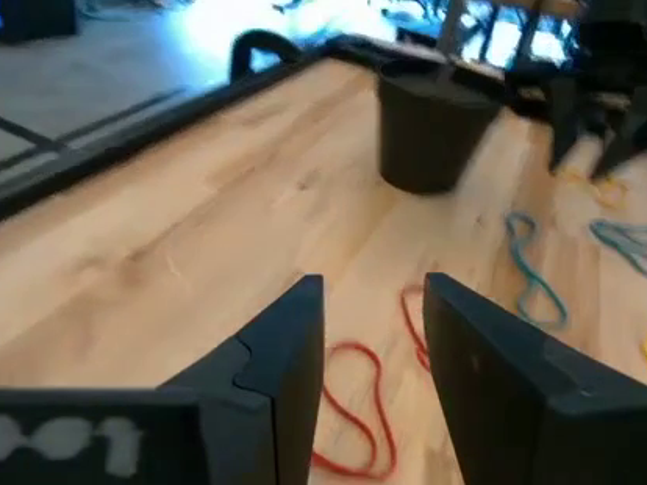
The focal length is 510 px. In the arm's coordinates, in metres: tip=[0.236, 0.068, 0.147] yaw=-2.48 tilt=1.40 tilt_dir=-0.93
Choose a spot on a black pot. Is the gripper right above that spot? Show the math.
Black pot: at (435, 111)
Spot straight below the gripper: below the image
Offset right in the image: about 0.079 m
Offset up in the image: about 0.308 m
Image right, in the arm's axes = (cos(yaw), sin(yaw)) = (cos(-2.48), sin(-2.48)) = (-0.789, -0.614)
Image up, in the arm's axes = (-sin(yaw), cos(yaw)) = (0.614, -0.789)
Move = offset right * image right + offset up * image up = 0.079 * (-0.789, -0.614) + 0.308 * (0.614, -0.789) = (0.127, -0.292) m
Goal = tip + move = (0.236, 0.068) + (0.127, -0.292) = (0.363, -0.224) m
Distance to move = sqrt(0.127^2 + (-0.292)^2) = 0.318 m
Lined up (within 0.02 m)? 0.318 >= 0.02, so no
